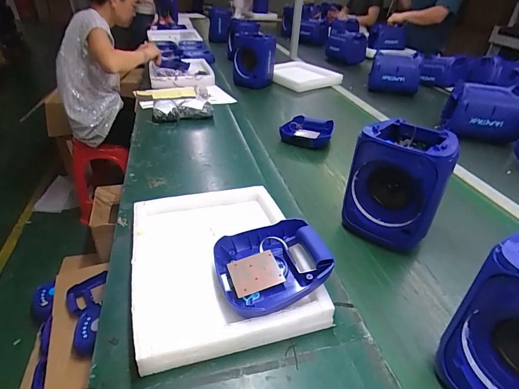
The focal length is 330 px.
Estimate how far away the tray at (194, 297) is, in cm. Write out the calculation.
Edges: (131, 306), (334, 306)
Real span ≈ 36.3 cm
Apparent span = 334 - 131 = 203 px
Depth = focal length * real span / apparent span = 330 * 36.3 / 203 = 59.0 cm
